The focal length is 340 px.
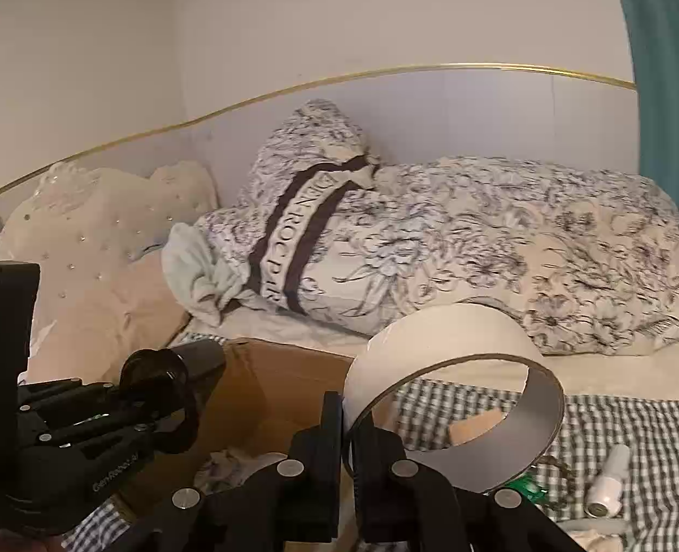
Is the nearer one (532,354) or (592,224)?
(532,354)

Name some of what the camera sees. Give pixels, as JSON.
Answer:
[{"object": "checked cloth", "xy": [671, 472]}, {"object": "wide white tape ring", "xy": [454, 380]}]

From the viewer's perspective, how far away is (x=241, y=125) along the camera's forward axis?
148.4 cm

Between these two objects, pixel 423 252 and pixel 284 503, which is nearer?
pixel 284 503

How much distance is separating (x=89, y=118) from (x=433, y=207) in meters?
1.558

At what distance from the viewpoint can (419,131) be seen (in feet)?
3.744

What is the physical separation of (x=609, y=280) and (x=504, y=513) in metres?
0.597

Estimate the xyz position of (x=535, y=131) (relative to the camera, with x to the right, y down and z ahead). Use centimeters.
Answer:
(66.4, -52.1, 93.9)

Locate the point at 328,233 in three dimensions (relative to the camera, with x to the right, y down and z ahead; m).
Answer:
(-0.021, -0.079, 0.621)

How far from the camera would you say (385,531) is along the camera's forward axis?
0.061 m

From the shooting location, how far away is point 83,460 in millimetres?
93

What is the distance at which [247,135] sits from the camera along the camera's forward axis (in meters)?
1.489

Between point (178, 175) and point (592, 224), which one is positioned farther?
point (178, 175)

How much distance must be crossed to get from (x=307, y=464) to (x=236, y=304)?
0.806 metres

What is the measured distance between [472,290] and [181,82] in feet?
6.187

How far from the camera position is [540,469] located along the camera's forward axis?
316mm

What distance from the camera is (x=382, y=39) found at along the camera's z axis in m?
1.033

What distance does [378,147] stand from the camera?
1.241 m
